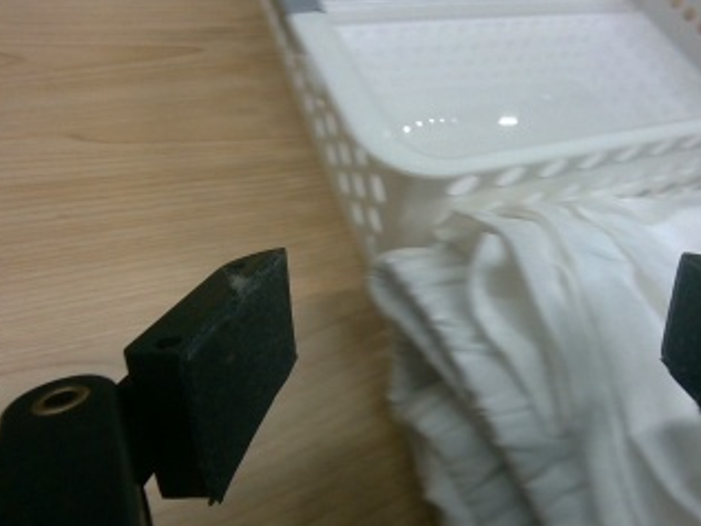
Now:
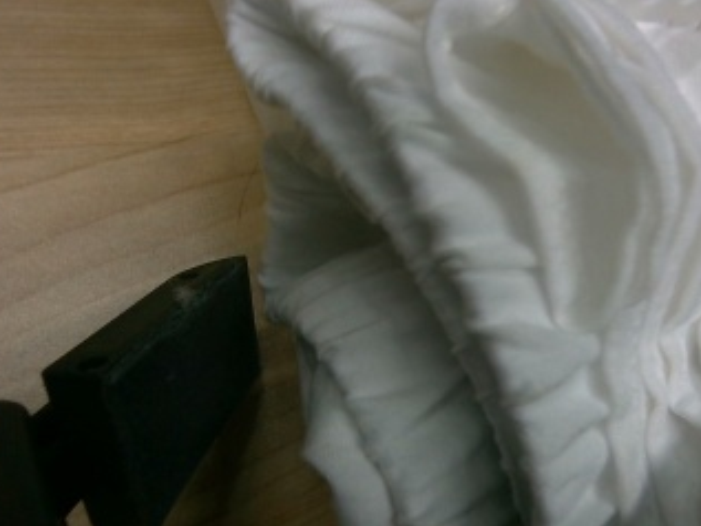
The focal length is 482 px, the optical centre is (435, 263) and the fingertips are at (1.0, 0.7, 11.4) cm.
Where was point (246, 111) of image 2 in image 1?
[346, 258]
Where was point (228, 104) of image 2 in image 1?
[330, 254]
